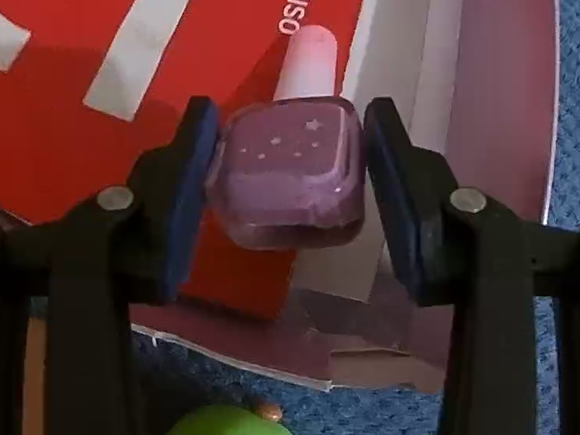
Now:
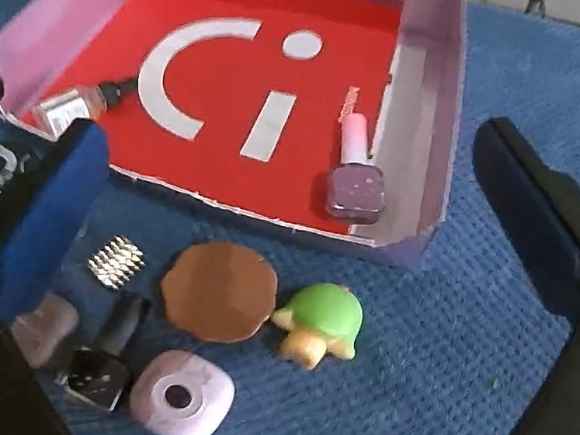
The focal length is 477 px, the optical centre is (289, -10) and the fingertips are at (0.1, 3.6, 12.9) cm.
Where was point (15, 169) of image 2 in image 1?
out of view
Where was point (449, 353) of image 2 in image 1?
out of view
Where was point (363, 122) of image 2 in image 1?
[328, 43]
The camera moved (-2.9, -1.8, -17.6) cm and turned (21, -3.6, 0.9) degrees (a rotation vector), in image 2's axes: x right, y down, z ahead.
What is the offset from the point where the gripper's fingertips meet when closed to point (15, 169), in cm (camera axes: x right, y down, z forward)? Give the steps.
In image 1: out of view, so can't triangulate
Depth by eye ≈ 25.5 cm
Right of the camera ≈ -17.6 cm
Down from the camera ≈ 11.5 cm
From the fingertips = (right, down, depth) − fingertips = (-17.6, 11.5, 25.5) − (0.1, 3.6, 12.9) = (-17.7, 7.9, 12.6) cm
Between the fingers? no
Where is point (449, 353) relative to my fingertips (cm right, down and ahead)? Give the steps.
In image 1: out of view, so can't triangulate
Depth by eye ≈ 19.6 cm
Right of the camera ≈ 8.8 cm
Down from the camera ≈ 20.0 cm
From the fingertips = (right, down, depth) − fingertips = (8.8, 20.0, 19.6) − (0.1, 3.6, 12.9) = (8.7, 16.4, 6.7) cm
Between the fingers? no
